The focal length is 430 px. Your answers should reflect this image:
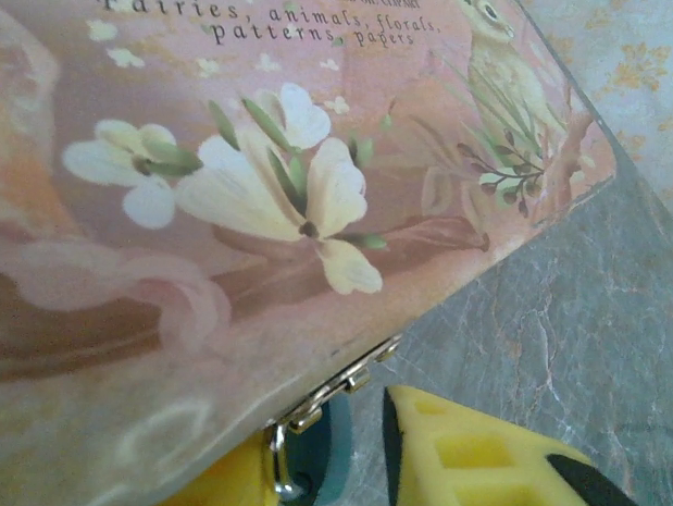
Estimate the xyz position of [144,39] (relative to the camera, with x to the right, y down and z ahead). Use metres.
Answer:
(-0.031, -0.035, 0.068)

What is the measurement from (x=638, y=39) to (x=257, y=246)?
0.574m

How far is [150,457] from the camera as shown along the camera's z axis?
0.053 metres

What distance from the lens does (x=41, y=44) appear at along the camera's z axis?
6.0cm

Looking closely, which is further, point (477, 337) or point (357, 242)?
point (477, 337)

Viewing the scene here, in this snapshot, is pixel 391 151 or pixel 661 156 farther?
pixel 661 156

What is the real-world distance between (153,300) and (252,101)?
39 mm

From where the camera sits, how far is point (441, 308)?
0.189 metres

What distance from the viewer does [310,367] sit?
6.4 cm

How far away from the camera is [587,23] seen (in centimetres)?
48.8

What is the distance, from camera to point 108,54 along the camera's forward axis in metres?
0.065

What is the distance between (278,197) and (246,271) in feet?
0.047

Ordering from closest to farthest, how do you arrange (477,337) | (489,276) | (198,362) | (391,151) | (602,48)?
(198,362) < (391,151) < (477,337) < (489,276) < (602,48)

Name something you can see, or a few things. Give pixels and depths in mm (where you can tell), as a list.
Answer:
- brass hasp (358, 379)
- padlock (324, 459)
- pink floral box (257, 196): 69 mm

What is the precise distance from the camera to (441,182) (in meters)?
0.089

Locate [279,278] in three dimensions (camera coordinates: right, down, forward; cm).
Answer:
(-0.9, 0.4, 6.6)

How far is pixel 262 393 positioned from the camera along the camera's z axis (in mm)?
60

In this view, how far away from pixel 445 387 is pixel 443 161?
0.364 feet
